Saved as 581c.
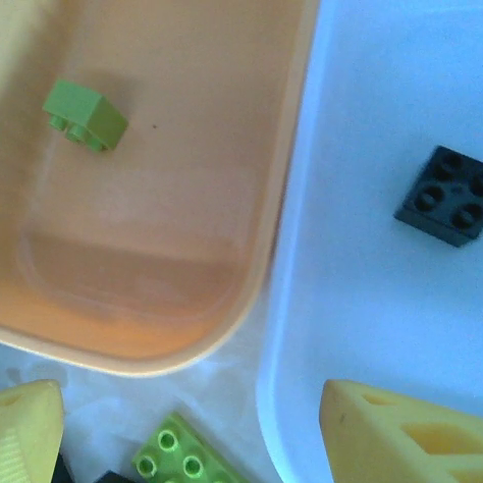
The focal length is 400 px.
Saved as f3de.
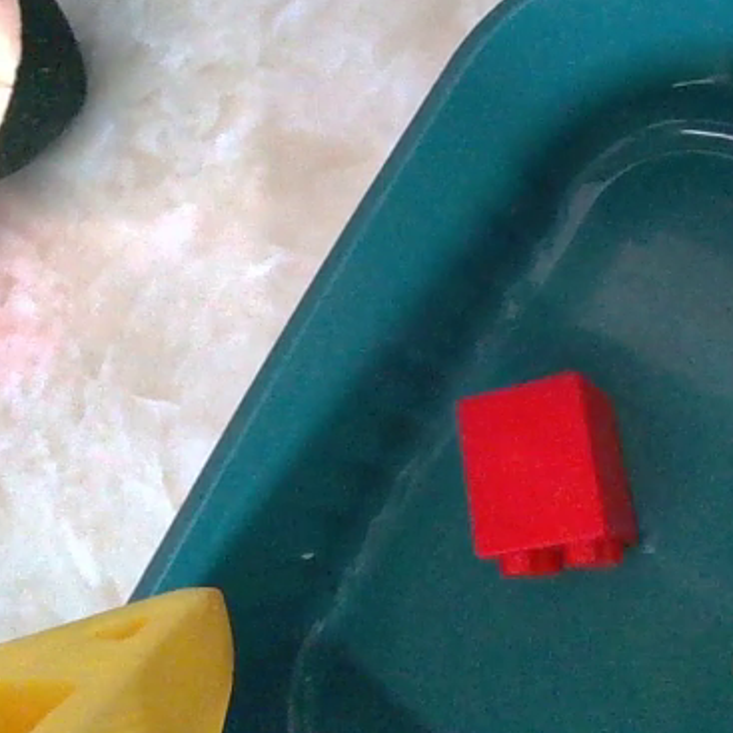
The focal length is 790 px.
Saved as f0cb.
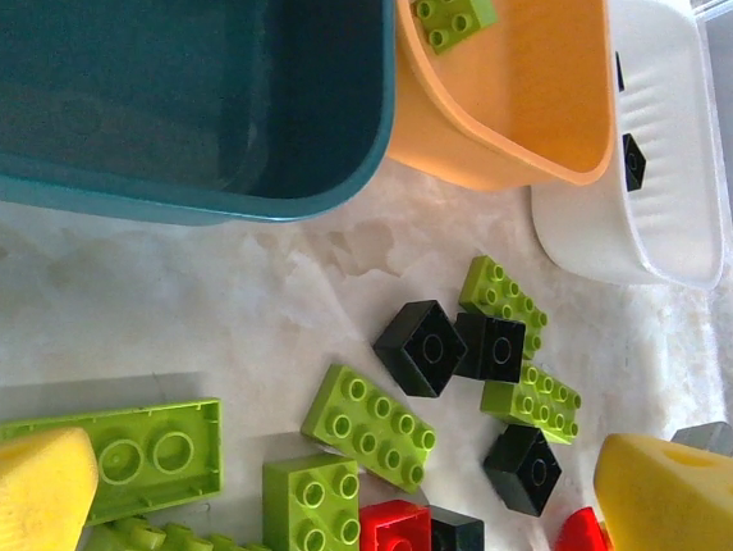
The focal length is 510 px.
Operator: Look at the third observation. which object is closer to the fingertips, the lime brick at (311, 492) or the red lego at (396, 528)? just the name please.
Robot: the lime brick
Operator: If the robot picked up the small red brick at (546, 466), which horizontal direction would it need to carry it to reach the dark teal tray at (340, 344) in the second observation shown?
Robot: left
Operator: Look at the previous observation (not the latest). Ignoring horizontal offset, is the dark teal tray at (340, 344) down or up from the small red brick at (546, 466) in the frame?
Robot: up
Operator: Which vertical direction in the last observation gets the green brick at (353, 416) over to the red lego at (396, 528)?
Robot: down
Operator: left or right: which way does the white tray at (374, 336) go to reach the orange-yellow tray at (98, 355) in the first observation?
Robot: left
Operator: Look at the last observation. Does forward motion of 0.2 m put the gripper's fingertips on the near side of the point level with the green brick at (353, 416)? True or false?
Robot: false
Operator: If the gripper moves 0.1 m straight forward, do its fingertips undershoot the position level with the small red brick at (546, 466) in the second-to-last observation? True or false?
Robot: false
